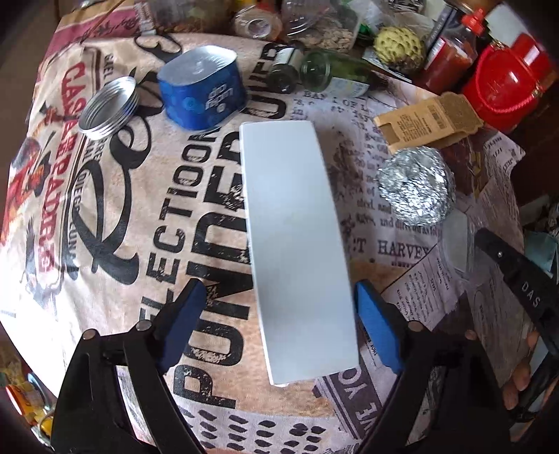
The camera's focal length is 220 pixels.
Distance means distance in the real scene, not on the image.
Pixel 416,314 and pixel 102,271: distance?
around 218 millimeters
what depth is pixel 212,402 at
around 93 millimeters
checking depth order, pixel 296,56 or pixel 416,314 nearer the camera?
pixel 416,314
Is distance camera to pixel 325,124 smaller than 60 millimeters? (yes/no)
no
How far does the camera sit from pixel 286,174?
around 115 millimeters
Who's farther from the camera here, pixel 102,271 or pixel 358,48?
pixel 358,48
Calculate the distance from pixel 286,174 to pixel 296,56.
around 122 millimeters
